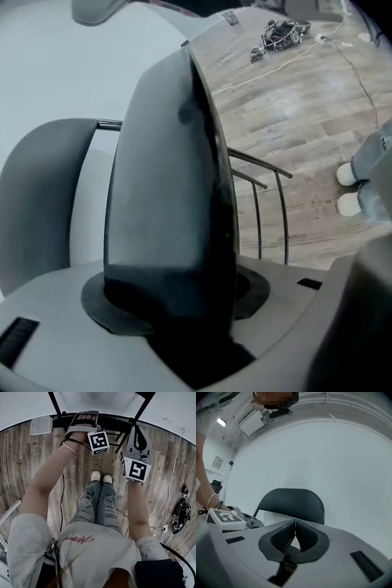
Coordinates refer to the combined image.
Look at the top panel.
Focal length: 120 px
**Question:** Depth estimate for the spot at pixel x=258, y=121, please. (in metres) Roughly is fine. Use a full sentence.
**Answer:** The spot at pixel x=258, y=121 appears at a camera distance of 0.68 m.

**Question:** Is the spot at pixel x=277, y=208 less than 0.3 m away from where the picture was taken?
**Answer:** Nope

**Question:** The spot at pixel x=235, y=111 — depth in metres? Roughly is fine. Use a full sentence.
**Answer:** The spot at pixel x=235, y=111 sits 0.78 m from the camera.

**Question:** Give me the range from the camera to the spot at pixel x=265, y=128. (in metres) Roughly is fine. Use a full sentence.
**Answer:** The spot at pixel x=265, y=128 appears at a camera distance of 0.65 m.

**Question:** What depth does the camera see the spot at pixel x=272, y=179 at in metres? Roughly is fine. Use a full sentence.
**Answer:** The distance between the lens and the spot at pixel x=272, y=179 is 0.60 m.

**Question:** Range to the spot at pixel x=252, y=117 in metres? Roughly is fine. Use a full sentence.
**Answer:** The camera depth at the spot at pixel x=252, y=117 is 0.70 m.

